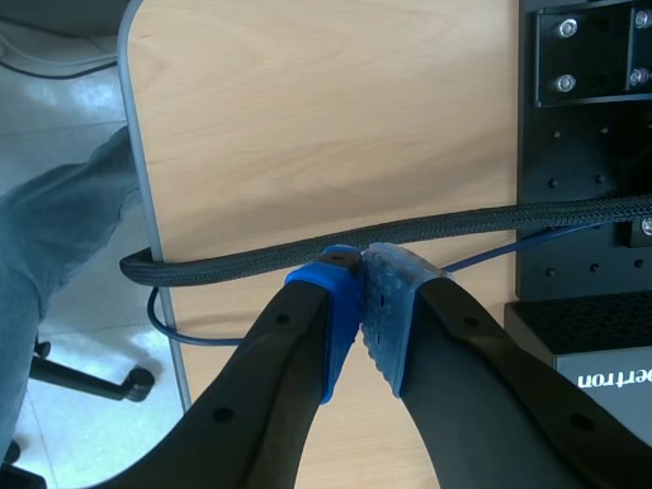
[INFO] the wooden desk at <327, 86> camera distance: 30.9 centimeters
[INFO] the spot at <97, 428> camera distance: 124.0 centimeters
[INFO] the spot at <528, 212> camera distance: 29.2 centimeters
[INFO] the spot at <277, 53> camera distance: 30.2 centimeters
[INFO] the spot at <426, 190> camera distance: 32.9 centimeters
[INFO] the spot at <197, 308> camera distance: 34.6 centimeters
